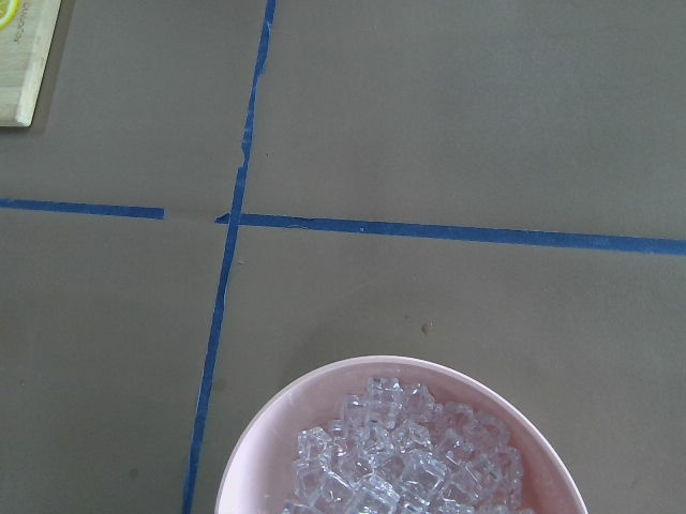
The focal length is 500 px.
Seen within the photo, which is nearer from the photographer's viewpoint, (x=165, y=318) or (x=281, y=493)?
(x=281, y=493)

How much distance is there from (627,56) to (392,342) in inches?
10.55

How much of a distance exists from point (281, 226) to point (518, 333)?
0.20 m

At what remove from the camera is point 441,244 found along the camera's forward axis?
1.221ft

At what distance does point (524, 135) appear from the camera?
14.47 inches

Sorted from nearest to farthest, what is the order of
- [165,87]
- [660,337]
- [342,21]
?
[660,337], [342,21], [165,87]

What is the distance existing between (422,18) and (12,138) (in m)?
0.44

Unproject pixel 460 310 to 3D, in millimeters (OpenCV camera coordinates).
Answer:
(84, 40, 360)

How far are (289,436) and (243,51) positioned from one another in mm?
337

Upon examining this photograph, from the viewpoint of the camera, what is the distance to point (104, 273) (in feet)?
1.50

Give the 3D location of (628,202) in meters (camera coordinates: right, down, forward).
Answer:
(0.195, -0.036, 0.339)

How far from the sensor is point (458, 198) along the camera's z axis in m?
0.37

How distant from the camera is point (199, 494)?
1.294 ft

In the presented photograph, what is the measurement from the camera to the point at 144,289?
1.454ft

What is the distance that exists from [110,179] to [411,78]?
0.30 m

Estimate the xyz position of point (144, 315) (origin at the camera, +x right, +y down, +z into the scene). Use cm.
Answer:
(-17.7, 5.3, 43.9)

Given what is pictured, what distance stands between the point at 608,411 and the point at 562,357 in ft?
0.14

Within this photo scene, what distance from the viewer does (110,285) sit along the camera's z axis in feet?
1.49

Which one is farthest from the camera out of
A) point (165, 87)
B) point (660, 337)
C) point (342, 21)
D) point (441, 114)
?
point (165, 87)

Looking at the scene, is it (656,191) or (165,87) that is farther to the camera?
(165,87)

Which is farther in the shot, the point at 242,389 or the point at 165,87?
the point at 165,87

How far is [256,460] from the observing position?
306 millimetres

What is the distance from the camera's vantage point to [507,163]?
36.8 cm
